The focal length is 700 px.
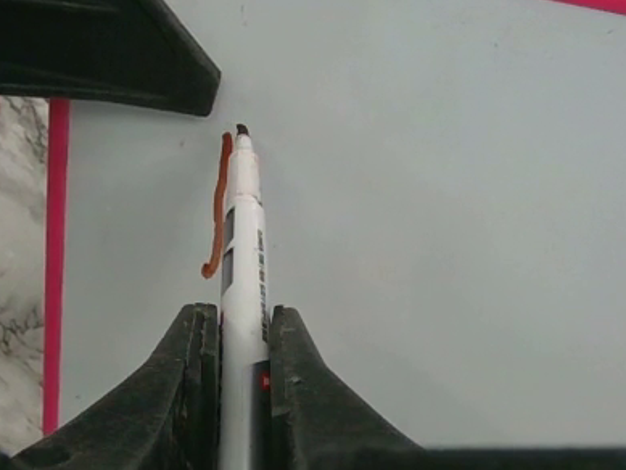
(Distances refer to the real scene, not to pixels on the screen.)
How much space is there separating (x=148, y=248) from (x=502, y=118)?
0.390 ft

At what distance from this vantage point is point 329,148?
0.699 feet

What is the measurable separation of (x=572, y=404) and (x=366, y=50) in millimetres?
166

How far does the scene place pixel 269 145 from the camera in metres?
0.211

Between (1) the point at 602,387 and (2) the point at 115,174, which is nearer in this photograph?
(2) the point at 115,174

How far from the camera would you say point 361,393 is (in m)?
0.266

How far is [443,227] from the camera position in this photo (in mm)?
230

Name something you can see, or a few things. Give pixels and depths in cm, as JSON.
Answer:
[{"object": "marker", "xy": [243, 205], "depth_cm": 16.6}, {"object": "whiteboard", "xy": [552, 247], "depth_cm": 23.7}]

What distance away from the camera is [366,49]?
19.7cm

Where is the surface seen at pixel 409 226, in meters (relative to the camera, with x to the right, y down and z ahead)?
(0.031, -0.003, 0.229)

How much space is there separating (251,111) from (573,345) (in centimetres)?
14.8

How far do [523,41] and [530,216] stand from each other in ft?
0.192

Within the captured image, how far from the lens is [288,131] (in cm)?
20.9

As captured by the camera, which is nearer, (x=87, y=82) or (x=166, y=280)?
(x=87, y=82)

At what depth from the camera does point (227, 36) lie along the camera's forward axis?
193 mm

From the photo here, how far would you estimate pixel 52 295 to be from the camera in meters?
0.235

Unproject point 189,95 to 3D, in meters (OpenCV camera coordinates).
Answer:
(-0.034, -0.038, 0.190)

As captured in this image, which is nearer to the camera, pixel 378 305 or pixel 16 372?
pixel 378 305
